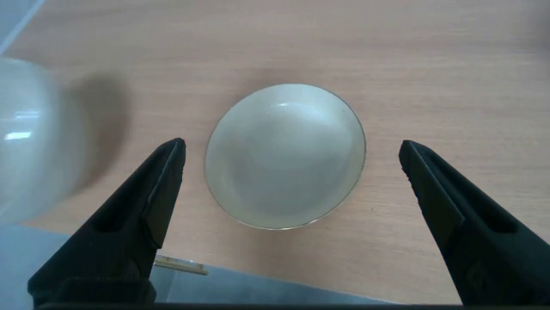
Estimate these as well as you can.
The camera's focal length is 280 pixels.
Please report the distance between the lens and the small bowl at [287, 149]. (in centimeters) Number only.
28.4

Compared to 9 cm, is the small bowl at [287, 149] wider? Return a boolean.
true

